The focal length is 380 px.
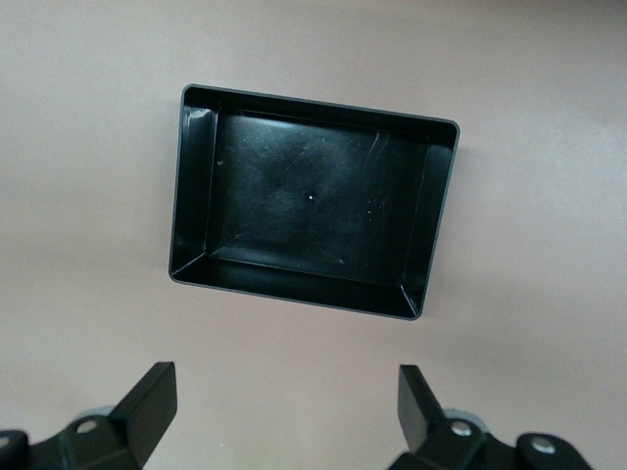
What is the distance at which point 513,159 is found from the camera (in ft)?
1.684

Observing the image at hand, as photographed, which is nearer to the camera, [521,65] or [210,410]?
[521,65]

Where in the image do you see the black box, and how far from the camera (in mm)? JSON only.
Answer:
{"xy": [313, 107], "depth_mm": 462}

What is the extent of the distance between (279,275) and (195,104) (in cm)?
25.4

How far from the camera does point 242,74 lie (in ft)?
1.711

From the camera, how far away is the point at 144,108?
0.540 meters

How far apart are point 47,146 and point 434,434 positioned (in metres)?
0.656

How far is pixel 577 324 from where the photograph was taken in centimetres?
54.7

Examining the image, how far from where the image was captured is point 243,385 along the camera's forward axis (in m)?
0.604

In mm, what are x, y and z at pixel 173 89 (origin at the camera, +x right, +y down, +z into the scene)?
(-201, -208, 532)

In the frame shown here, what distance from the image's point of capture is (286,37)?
1.668 feet

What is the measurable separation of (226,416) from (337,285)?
29.5 cm

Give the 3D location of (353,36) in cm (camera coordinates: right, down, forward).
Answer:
(4.9, -26.6, 50.2)

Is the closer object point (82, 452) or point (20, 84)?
point (82, 452)

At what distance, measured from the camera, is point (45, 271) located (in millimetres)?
596

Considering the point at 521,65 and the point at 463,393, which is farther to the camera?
the point at 463,393

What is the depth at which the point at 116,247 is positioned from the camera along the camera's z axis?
580mm

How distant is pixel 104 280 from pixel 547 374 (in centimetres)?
69.3
